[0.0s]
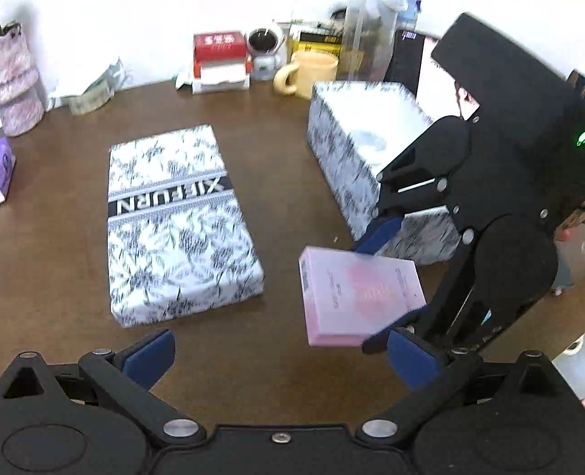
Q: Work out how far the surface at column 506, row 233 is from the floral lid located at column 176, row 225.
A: Approximately 12.6 in
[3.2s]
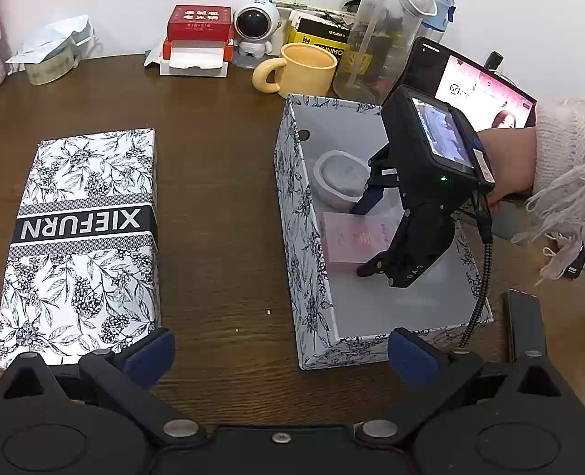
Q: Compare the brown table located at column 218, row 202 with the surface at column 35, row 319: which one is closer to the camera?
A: The surface at column 35, row 319
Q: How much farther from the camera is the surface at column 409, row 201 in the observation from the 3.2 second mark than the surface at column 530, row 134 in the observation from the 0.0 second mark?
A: 7.5 in
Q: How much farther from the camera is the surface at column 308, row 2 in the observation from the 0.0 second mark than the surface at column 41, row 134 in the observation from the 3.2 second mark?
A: 9.8 in
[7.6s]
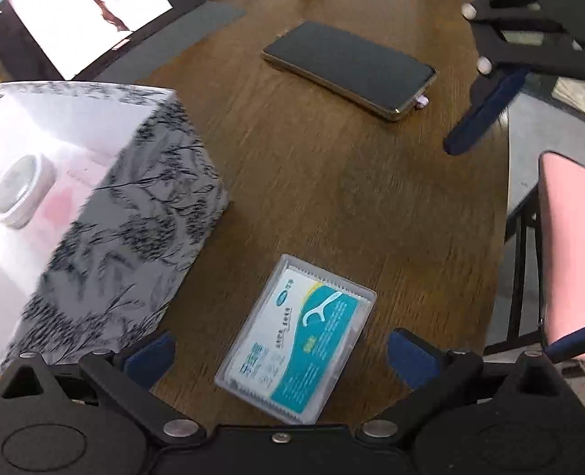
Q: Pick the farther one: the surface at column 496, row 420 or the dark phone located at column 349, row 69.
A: The dark phone located at column 349, row 69
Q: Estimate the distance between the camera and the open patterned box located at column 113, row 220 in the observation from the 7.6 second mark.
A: Approximately 5.4 in
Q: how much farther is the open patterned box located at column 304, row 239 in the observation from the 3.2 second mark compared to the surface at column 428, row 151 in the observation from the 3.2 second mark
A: Approximately 3.6 in
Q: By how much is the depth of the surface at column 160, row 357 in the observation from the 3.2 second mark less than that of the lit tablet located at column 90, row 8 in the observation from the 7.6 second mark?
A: 7.4 in
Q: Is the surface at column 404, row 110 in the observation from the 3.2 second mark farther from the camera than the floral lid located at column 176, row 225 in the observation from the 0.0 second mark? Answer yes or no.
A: No
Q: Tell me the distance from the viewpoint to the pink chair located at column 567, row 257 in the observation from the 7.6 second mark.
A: Approximately 15.7 in
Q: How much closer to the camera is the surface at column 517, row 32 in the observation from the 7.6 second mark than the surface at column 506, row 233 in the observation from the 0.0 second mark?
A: 1.6 in
